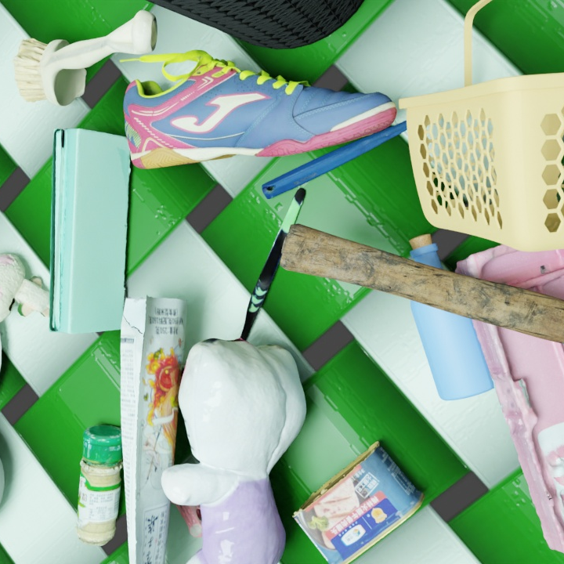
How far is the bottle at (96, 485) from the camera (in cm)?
69.2
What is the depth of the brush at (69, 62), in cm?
58.1
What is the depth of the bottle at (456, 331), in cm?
57.4
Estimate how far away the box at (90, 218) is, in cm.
67.7
